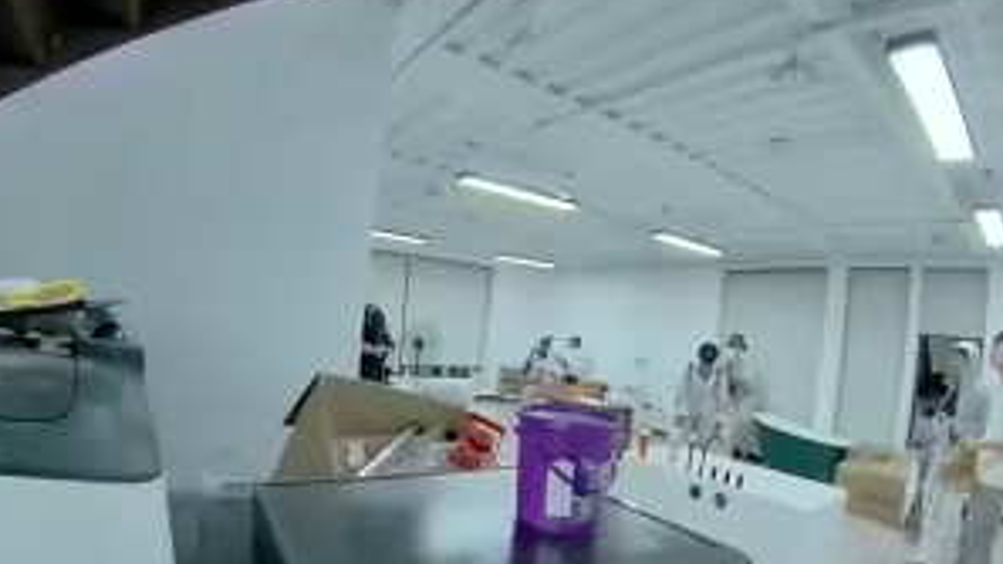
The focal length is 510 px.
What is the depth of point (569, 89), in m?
2.85
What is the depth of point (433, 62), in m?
2.59
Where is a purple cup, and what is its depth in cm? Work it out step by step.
Pixel: (562, 444)
Edge pixels: (518, 469), (616, 469)
Size in the image = 616 - 518 = 98 px
Physical size: about 14.6 cm
Depth = focal length * physical size / size in the image = 510 * 14.6 / 98 = 76.0 cm
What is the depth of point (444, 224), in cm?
511.0
